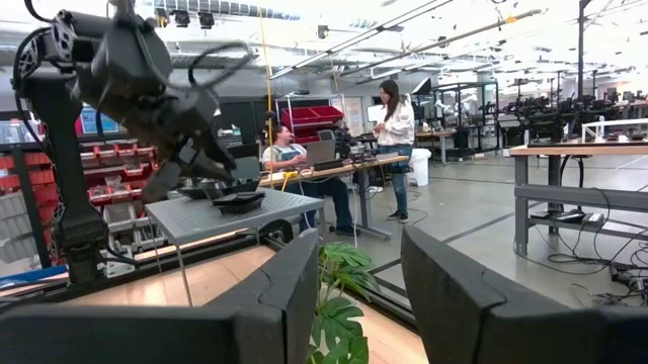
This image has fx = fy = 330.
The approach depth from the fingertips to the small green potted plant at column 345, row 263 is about 21.7 cm.
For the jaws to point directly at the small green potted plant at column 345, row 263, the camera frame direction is down.
